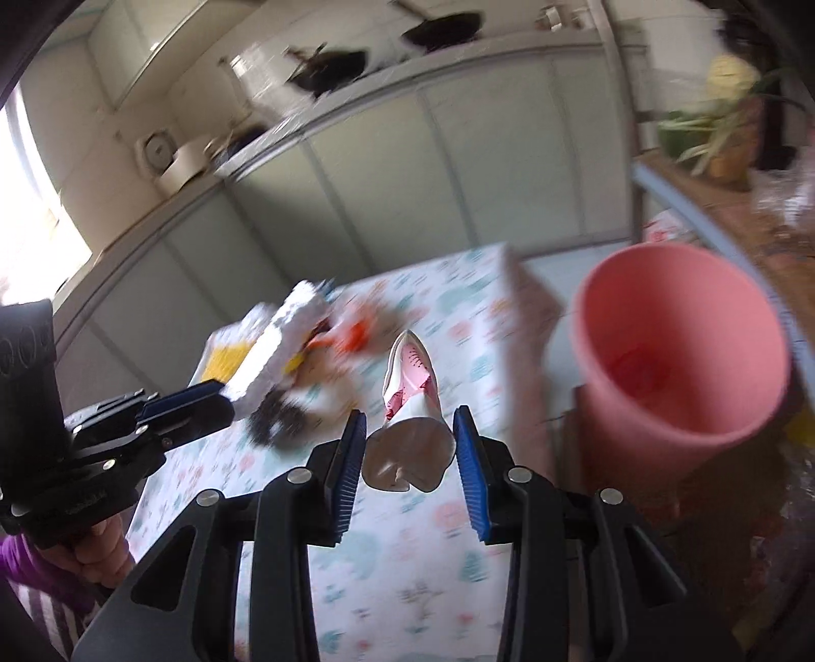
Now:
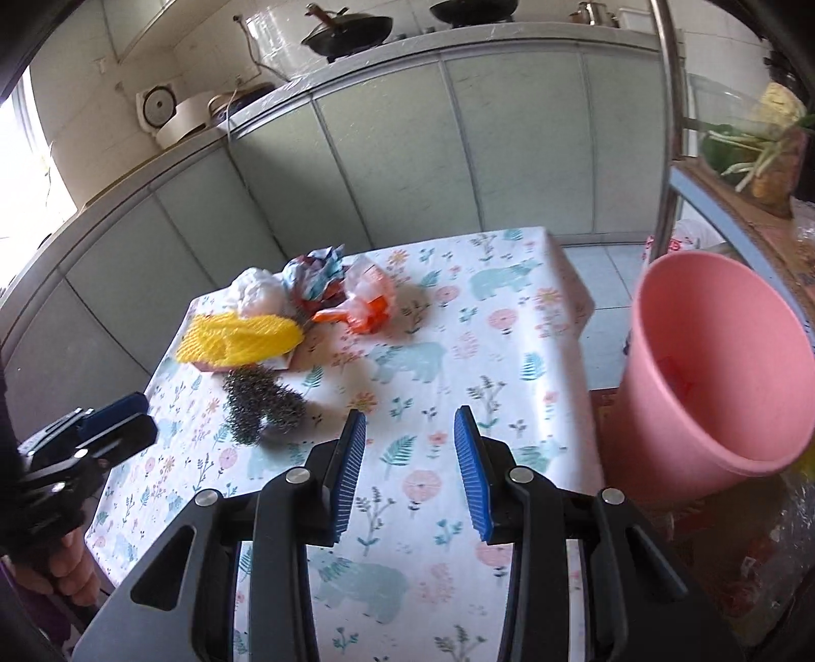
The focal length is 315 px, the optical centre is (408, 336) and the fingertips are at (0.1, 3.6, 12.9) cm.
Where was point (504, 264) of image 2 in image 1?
[465, 282]
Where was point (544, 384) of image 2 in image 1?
[490, 380]
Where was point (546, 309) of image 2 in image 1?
[497, 317]
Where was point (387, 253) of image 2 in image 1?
[371, 282]
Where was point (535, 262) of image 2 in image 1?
[492, 277]
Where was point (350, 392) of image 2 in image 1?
[340, 401]
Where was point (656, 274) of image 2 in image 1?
[600, 274]
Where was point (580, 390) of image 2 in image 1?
[521, 383]
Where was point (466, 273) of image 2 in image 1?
[435, 293]
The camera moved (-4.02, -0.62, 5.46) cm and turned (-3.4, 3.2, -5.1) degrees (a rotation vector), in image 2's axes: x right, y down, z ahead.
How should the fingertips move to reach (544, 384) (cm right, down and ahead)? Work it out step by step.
Match in image 1: (490, 380)
Lens distortion: too large to triangulate
Estimated depth ≈ 19.0 cm
Right of the camera ≈ 8.9 cm
Down from the camera ≈ 3.1 cm
Offset = (right, down, depth) - fingertips = (8.9, 3.1, 19.0) - (0.1, 3.6, 12.9) = (8.8, -0.5, 6.1) cm
Is that point where the fingertips would close? no
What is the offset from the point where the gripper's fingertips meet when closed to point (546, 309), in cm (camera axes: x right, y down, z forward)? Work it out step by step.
Match in image 1: (497, 317)
Lens distortion: too large to triangulate
Estimated depth ≈ 22.8 cm
Right of the camera ≈ 10.7 cm
Down from the camera ≈ -2.1 cm
Offset = (right, down, depth) - fingertips = (10.7, -2.1, 22.8) - (0.1, 3.6, 12.9) = (10.6, -5.7, 9.9) cm
Is that point where the fingertips would close? no
